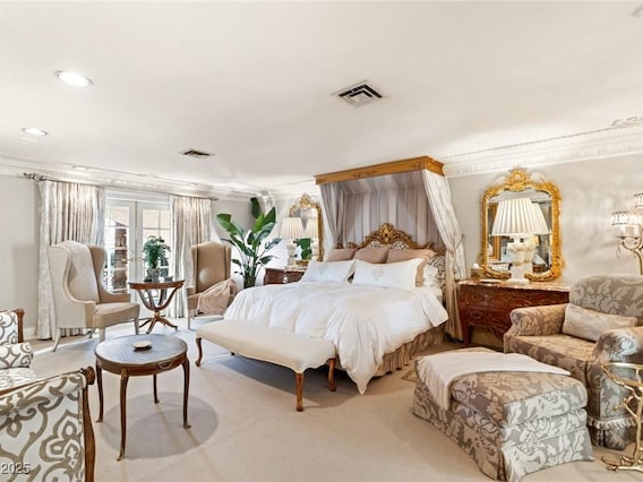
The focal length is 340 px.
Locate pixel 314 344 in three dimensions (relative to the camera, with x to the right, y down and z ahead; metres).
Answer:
(-0.06, 0.86, 2.88)

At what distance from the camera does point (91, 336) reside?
4.81 meters

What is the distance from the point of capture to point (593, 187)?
142 inches

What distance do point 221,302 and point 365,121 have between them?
3.56m

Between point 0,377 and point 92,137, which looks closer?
point 0,377

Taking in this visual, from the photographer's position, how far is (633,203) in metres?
3.35

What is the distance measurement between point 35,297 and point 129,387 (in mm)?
2725

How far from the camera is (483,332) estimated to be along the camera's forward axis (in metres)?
4.33

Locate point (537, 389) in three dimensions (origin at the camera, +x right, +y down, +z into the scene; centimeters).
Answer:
(122, 84, 192)

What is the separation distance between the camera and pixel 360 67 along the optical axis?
2152mm

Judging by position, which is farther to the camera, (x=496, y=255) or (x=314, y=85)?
(x=496, y=255)

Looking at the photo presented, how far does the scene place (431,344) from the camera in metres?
4.19

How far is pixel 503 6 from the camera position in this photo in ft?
5.21

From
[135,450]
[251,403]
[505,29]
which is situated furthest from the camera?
[251,403]

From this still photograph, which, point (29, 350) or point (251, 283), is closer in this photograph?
point (29, 350)

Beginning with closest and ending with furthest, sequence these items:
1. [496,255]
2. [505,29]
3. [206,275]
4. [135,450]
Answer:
[505,29] → [135,450] → [496,255] → [206,275]

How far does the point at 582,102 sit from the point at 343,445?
3.11 metres

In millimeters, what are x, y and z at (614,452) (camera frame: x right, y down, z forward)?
(1813, 1308, 2099)

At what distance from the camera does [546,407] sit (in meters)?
1.90

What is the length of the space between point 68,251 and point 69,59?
120 inches

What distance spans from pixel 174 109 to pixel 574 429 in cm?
357

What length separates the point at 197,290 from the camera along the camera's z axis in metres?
5.64

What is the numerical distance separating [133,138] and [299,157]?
1868 mm
